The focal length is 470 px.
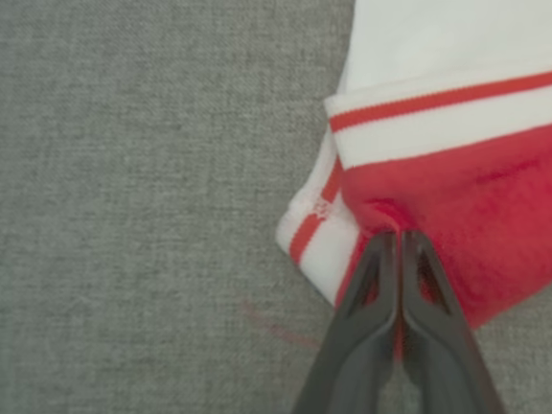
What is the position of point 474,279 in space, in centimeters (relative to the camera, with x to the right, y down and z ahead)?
(4.3, 1.6, 9.5)

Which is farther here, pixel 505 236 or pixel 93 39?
pixel 93 39

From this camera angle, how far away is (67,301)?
4.50 inches

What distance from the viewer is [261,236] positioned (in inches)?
4.32

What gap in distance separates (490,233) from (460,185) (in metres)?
0.013

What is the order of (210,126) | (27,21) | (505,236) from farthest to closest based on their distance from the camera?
(27,21), (210,126), (505,236)

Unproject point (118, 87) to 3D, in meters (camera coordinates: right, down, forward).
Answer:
(-0.039, -0.030, 0.129)

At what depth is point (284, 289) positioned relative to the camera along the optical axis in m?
0.105

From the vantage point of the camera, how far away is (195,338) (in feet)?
0.349

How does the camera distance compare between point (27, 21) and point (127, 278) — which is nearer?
point (127, 278)

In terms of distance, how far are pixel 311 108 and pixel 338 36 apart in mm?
22

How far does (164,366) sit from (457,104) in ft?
0.293

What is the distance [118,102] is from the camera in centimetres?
12.8

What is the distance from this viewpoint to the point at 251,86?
122mm

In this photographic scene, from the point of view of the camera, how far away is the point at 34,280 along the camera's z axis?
0.117 meters

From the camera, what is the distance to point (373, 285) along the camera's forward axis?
8.7cm

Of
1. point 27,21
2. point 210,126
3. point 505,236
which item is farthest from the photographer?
point 27,21

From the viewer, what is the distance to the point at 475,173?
10.2 cm

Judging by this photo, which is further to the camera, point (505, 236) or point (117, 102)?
point (117, 102)

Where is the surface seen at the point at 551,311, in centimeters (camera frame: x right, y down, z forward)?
(6.0, 2.3, 9.2)

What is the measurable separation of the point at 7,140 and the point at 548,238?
131mm
